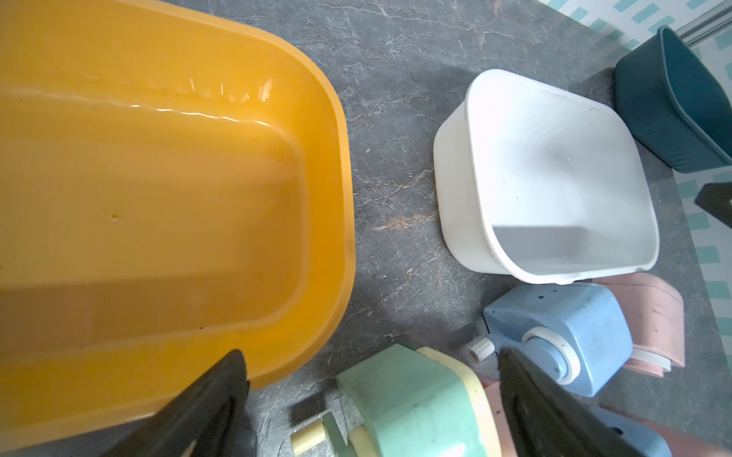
What is the depth gap between the gripper fingertips and the green sharpener near (412, 399), along the approach direction only in centimeters? No need to be exact. Answer in JSON. -> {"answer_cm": 1}
Compute the x-y correction (gripper frame, no approach) needed to point the gripper at the green sharpener near (412, 399). Report lengths in centimeters. No need to be exact. Answer in JSON. Count right and up as positive. -> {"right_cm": 2, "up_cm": -4}
